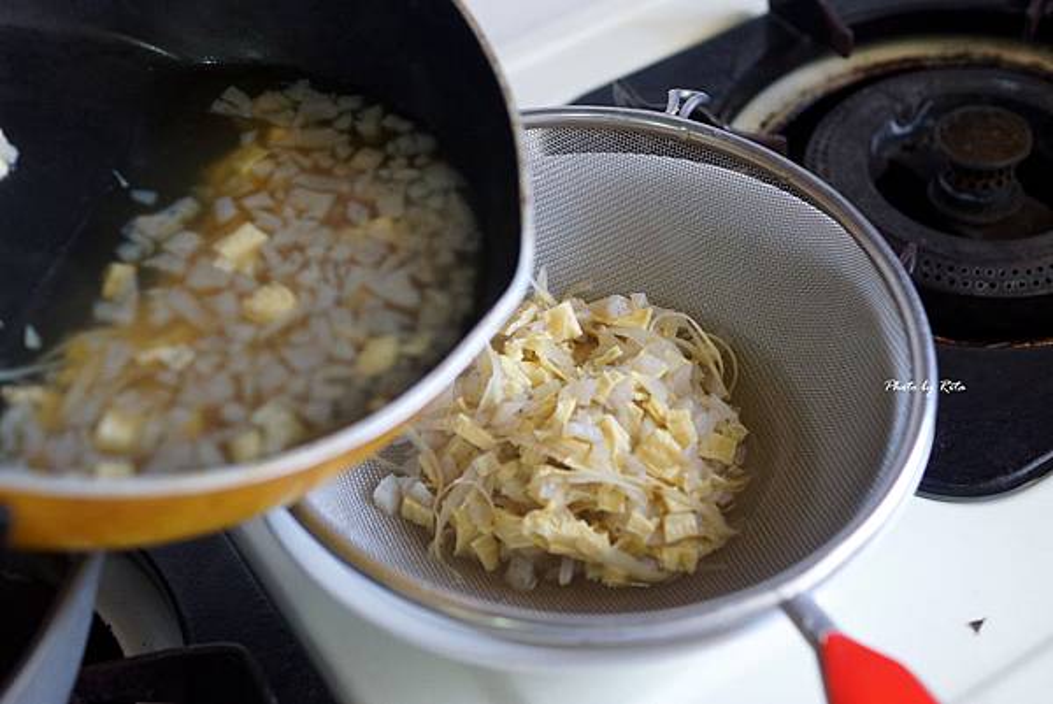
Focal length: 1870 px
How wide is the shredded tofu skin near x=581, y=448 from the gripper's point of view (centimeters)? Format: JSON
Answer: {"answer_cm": 12.5}
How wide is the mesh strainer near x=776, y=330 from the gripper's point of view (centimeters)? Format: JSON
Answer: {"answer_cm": 19.2}
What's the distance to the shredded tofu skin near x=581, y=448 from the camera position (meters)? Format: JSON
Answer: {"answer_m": 0.626}
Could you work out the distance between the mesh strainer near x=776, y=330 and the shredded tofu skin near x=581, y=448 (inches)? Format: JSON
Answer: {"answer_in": 4.1}
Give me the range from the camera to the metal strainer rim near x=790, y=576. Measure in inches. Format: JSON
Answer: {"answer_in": 22.5}
